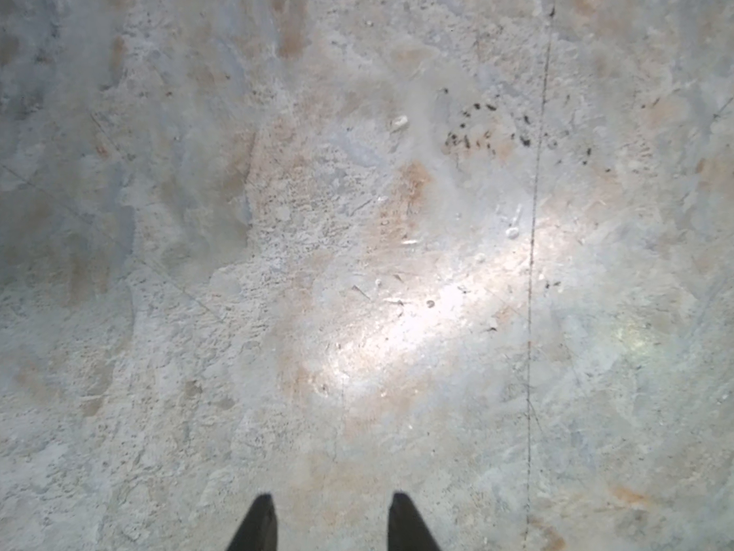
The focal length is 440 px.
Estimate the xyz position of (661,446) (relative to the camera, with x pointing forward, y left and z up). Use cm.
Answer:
(22.6, -13.9, -7.6)

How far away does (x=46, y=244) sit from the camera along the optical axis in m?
0.130

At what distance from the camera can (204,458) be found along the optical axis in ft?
0.544

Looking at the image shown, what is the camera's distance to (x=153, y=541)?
171 mm

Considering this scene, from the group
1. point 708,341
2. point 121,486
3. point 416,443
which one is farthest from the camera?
point 708,341

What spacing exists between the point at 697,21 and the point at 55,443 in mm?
267

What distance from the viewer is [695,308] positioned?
0.672 feet

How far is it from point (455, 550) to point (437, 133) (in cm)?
17.5

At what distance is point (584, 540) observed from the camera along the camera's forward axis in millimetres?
232

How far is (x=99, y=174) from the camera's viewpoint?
0.421 feet

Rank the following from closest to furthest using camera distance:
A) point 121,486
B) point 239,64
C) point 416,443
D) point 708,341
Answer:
point 239,64, point 121,486, point 416,443, point 708,341

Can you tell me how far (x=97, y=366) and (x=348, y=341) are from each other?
88mm

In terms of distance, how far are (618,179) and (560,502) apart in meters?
0.141

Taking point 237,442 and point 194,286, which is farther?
point 237,442

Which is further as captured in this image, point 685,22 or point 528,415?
point 528,415

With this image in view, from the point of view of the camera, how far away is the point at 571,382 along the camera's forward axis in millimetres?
200

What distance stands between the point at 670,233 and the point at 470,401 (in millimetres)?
103

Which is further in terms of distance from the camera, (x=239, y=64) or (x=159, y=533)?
(x=159, y=533)

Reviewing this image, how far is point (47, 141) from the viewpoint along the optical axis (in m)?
0.122

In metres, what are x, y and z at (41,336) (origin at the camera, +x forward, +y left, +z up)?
(0.138, 0.107, -0.019)

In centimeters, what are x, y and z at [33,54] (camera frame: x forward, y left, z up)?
(11.5, 9.4, 5.8)

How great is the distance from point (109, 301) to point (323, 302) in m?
0.072

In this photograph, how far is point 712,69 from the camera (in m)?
0.172
